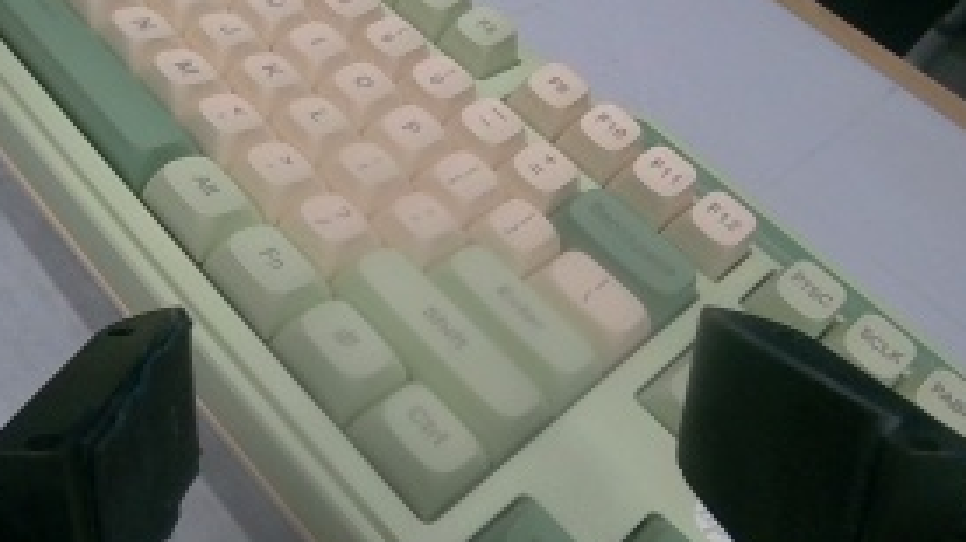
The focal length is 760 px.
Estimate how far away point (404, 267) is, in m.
0.161
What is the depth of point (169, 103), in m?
0.180
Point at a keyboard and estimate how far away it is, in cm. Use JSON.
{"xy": [316, 166], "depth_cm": 18.0}
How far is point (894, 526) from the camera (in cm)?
6.7
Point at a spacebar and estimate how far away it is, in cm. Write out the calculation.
Location: (120, 117)
Opposite edges: (22, 57), (73, 14)
Apparent size = √((73 − 22)² + (57 − 14)²) = 67 px
Actual size ≈ 1.6 cm
Distance from the camera = focal length × actual size ÷ apparent size = 760 × 1.6 ÷ 67 = 18.1 cm
